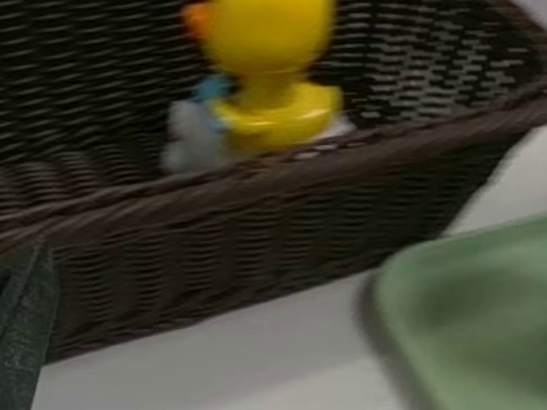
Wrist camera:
**Question:** Let me know the depth of point (x=266, y=43). Tell me briefly.
**Answer:** The depth is 35.7 cm.

**Question:** Let me know the depth of point (x=467, y=389). Tell me briefly.
**Answer:** The depth is 33.9 cm.

**Question:** Let me know the depth of point (x=155, y=409). Tell me briefly.
**Answer:** The depth is 33.6 cm.

